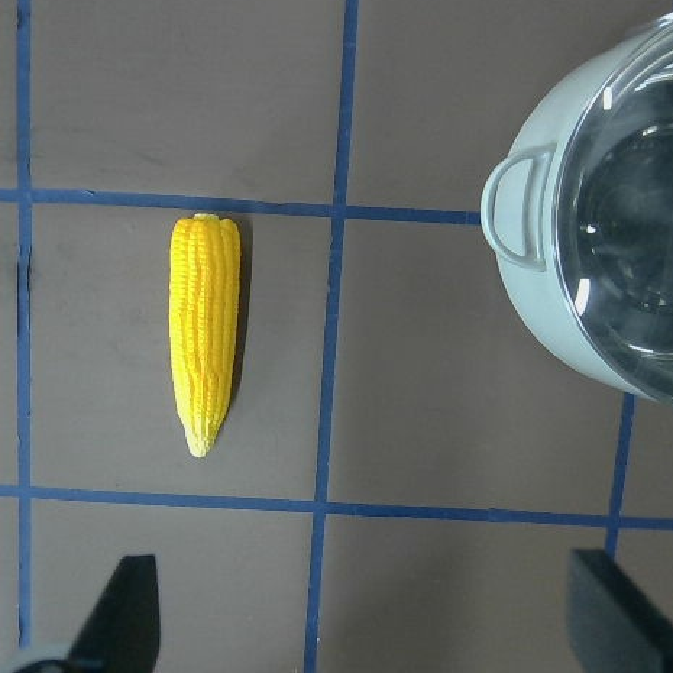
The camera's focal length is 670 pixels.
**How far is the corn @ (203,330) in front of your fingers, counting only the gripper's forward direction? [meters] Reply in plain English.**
For the fingertips to be even with the corn @ (203,330), the arm must advance 0.324 meters.

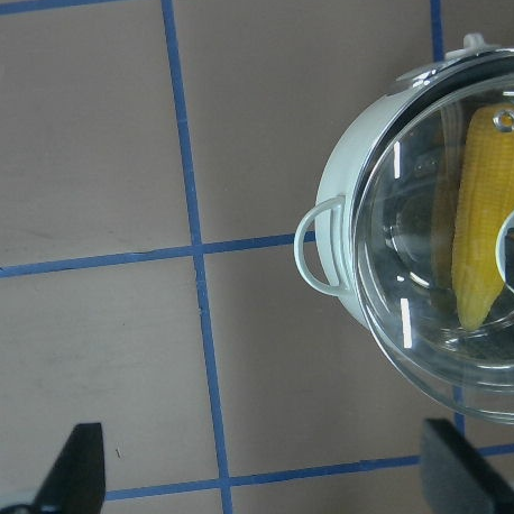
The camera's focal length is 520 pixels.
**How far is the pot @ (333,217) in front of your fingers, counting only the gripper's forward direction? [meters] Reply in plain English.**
For the fingertips to be even with the pot @ (333,217), the arm must advance 0.230 meters.

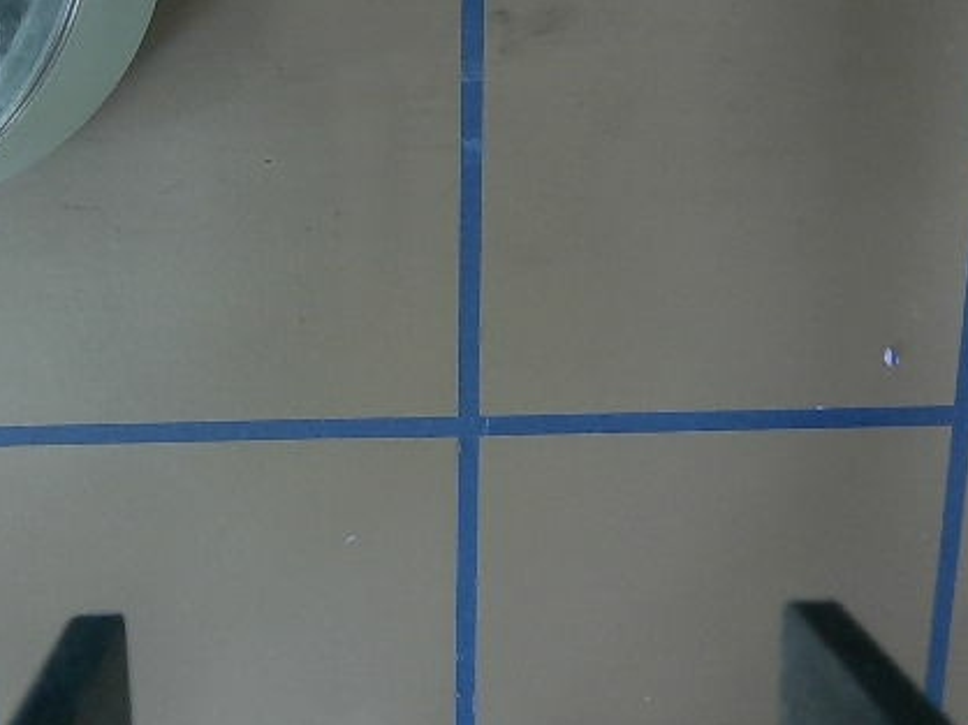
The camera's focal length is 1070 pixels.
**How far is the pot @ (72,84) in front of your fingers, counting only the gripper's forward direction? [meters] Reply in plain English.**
For the fingertips to be even with the pot @ (72,84), the arm must advance 0.226 meters.

